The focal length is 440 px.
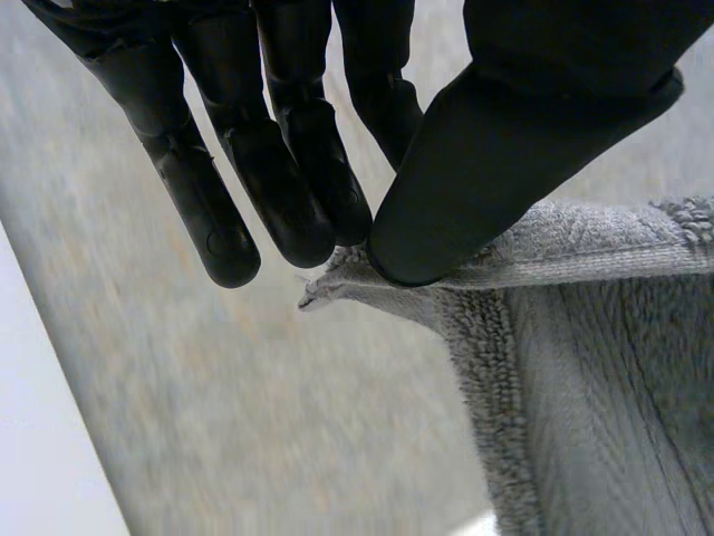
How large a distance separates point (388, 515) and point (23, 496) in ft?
1.590

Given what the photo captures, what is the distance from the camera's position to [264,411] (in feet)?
2.168

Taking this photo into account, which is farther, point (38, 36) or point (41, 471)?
point (38, 36)

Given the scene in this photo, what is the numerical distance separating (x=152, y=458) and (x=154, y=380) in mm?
112

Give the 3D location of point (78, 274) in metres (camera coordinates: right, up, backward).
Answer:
(-0.420, -0.004, -0.653)

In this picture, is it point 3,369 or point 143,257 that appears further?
point 143,257

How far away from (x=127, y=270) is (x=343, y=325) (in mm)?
339

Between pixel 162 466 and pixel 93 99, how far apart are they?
573mm

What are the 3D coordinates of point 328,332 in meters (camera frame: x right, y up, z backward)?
(-0.046, -0.095, -0.689)

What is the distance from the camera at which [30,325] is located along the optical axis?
2.018ft

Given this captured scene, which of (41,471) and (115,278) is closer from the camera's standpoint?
(41,471)

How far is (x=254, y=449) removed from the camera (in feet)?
2.138

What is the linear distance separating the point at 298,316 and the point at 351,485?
269 mm

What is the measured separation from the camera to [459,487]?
68.1cm

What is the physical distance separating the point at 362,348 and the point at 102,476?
0.412 m

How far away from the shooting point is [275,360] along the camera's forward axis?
67.3cm

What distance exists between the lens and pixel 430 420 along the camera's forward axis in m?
0.691

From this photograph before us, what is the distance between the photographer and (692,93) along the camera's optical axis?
0.848 m

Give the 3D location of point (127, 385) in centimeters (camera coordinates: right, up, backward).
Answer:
(-34.0, -16.8, -64.2)

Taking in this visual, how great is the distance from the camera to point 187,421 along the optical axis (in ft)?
2.118

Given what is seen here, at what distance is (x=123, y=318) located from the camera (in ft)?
2.142
